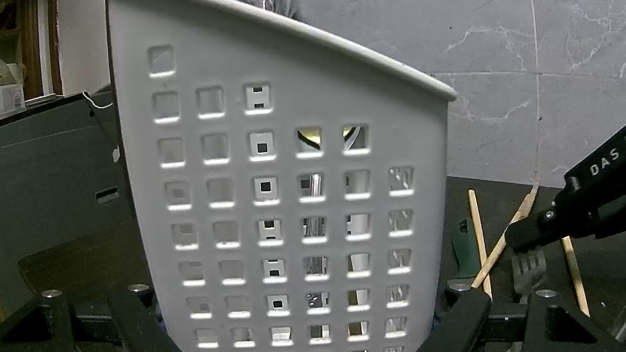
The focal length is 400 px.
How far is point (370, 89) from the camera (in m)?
0.083
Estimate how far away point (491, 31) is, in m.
0.441
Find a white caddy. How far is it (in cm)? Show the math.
Pixel: (279, 179)
Endpoints: (129, 170), (445, 200)
Size in pixels = √((445 - 129)² + (200 - 170)²) = 317 px
Real size ≈ 7.5 cm
Distance = focal length · real size / size in pixels = 400 · 7.5 / 317 = 9.5 cm
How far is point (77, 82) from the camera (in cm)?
133.9
